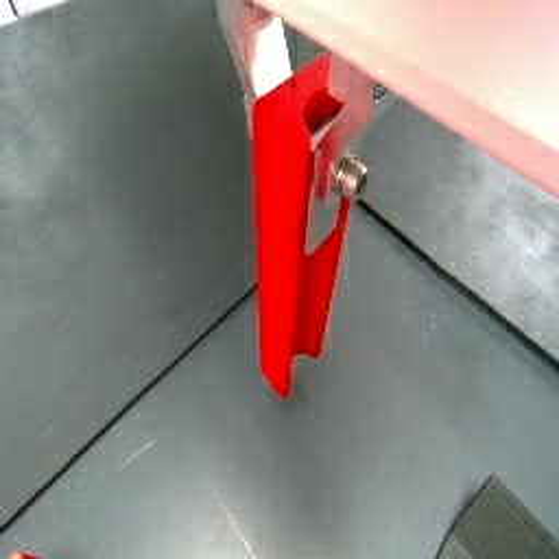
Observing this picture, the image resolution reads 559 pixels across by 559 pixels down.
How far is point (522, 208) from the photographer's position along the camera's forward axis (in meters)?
0.292

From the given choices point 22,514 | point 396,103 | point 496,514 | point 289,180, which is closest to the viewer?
point 289,180

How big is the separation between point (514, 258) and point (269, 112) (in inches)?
10.55

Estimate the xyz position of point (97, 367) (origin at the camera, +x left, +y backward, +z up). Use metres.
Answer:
(0.130, -0.251, -0.048)

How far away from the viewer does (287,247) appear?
0.524ft

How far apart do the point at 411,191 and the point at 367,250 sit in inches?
2.41

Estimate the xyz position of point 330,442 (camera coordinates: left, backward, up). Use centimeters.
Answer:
(-4.4, -25.9, -9.1)

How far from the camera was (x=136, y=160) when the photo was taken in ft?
0.853

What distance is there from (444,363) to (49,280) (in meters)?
0.309

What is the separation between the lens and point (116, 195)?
254mm

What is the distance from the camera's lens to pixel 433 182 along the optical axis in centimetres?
33.1

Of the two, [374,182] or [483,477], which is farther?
[374,182]

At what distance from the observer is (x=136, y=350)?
0.265 m

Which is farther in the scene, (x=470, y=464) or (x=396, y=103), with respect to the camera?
(x=396, y=103)

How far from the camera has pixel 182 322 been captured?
0.926 ft

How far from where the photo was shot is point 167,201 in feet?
0.895

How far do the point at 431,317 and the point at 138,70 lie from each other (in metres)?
0.290

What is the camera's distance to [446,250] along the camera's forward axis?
0.322 metres

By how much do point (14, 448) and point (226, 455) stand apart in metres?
0.141

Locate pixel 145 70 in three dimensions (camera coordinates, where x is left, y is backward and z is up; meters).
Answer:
(0.098, -0.261, 0.122)

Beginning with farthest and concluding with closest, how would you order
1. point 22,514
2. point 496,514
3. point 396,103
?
1. point 396,103
2. point 22,514
3. point 496,514

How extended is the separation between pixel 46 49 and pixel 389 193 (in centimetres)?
30.4
